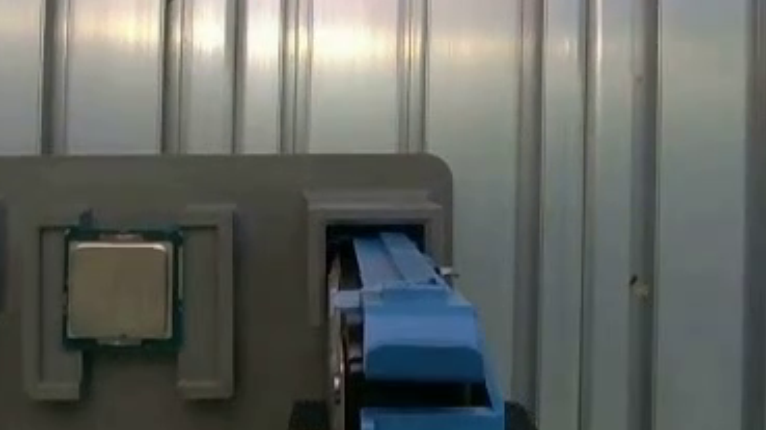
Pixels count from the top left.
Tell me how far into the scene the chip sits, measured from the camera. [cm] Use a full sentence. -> The chip appears at a camera distance of 25.3 centimetres.
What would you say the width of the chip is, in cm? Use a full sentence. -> From the image, the width of the chip is estimated at 3.3 centimetres.
